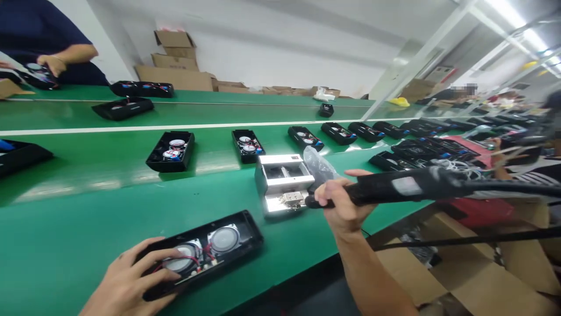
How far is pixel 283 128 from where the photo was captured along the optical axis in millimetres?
774

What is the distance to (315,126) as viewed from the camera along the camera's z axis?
2.856 feet

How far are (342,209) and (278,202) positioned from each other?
0.197 m

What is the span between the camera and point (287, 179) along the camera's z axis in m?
0.332

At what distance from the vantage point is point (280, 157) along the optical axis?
0.391m

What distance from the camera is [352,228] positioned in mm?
194

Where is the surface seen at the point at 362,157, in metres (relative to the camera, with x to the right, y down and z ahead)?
(0.510, -0.023, 0.796)

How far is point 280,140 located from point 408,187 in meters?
0.653

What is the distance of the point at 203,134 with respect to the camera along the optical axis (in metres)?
0.674

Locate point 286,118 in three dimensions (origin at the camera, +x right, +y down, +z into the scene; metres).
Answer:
(0.096, -0.477, 1.181)

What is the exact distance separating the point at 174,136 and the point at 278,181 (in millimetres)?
508

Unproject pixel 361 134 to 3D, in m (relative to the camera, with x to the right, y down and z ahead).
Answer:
(0.572, -0.226, 0.902)

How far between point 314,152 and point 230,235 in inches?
12.78

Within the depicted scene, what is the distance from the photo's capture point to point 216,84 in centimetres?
228.4

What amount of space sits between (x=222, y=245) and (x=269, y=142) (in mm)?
584

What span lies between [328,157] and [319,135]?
0.676 feet

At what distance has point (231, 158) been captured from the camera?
1.877 feet

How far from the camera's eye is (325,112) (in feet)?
3.595
